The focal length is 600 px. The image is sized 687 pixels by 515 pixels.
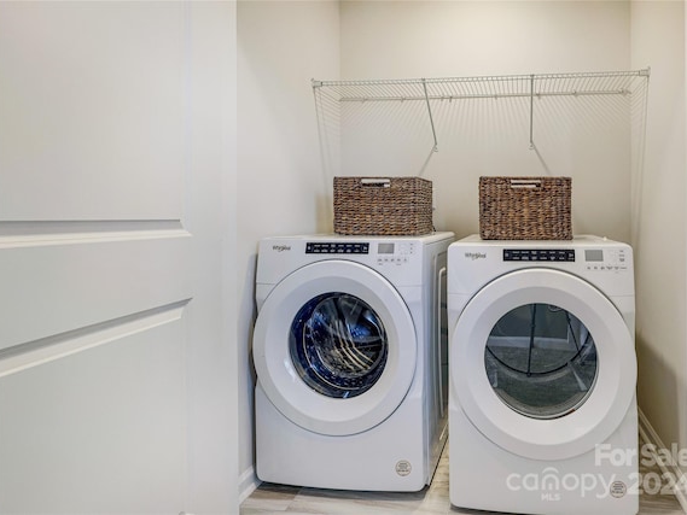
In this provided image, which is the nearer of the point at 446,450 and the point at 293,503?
the point at 293,503

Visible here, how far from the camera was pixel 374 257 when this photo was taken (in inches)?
78.7

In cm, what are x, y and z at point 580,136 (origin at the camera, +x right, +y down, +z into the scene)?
(113, -58, 288)

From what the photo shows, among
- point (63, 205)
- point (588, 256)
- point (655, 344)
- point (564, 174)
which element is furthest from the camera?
point (564, 174)

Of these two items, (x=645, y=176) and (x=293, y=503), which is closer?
(x=293, y=503)

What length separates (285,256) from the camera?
206cm

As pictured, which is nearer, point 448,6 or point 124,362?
point 124,362

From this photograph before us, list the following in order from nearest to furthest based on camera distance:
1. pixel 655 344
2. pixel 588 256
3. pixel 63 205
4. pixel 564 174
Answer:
1. pixel 63 205
2. pixel 588 256
3. pixel 655 344
4. pixel 564 174

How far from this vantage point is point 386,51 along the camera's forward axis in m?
3.08

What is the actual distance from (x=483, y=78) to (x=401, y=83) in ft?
1.32

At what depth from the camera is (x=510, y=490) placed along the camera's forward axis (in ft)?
6.22

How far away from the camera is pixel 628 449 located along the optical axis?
5.99 ft

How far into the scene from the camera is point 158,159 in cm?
102

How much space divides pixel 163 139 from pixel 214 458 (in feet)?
2.10

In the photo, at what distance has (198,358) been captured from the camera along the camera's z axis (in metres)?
1.15

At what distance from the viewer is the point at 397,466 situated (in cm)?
199

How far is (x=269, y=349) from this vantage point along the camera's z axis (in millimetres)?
2031

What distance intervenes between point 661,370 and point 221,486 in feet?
5.91

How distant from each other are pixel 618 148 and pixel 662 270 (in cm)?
79

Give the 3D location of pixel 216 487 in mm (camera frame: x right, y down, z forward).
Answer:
(-260, 472, 1220)

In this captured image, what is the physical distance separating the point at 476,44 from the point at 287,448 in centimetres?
212

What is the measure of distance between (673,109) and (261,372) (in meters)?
1.71

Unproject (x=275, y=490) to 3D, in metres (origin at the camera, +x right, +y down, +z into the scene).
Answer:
(-0.24, 0.83, 2.11)
